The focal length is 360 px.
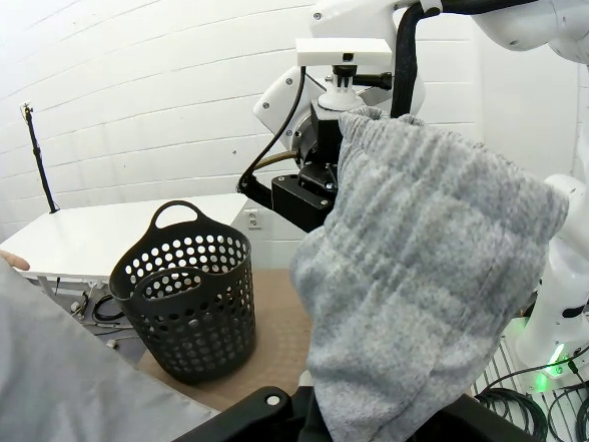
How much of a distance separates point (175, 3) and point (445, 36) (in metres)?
1.302

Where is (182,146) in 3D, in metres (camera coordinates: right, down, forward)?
(-0.574, -0.383, 1.777)

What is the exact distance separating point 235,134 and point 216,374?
1349 mm

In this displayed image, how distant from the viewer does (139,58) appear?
162.7 centimetres

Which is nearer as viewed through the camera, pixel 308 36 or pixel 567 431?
pixel 567 431

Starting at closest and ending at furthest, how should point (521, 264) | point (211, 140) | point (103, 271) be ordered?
point (521, 264) → point (103, 271) → point (211, 140)

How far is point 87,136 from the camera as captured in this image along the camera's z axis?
72.15 inches

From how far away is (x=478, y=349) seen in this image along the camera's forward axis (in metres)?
0.069

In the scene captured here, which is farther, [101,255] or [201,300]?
[101,255]

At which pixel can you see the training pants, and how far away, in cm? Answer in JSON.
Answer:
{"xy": [426, 287], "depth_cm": 7.3}

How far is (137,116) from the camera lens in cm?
174.7

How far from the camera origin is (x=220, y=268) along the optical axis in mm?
698

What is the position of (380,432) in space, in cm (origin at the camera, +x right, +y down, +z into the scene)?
(2.1, 5.1, 7.5)

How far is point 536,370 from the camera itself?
0.590 metres

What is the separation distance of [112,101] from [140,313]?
1.684 metres

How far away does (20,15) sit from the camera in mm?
1541

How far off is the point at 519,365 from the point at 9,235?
3.284m

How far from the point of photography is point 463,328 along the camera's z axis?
0.070 metres
